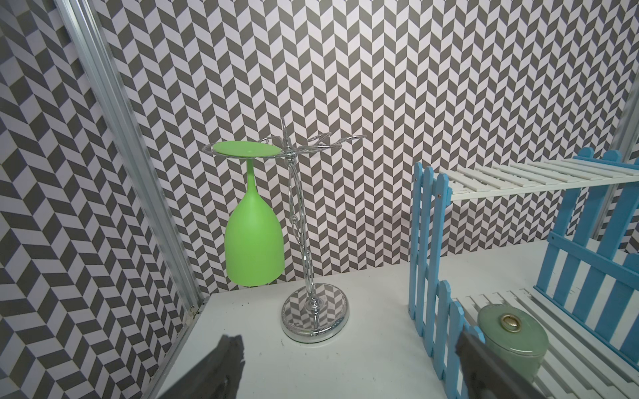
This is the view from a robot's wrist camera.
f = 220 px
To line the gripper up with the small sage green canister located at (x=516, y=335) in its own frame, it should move 23.8 centimetres right and 18.5 centimetres down.
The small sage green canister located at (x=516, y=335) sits 33.1 centimetres from the gripper's fingertips.
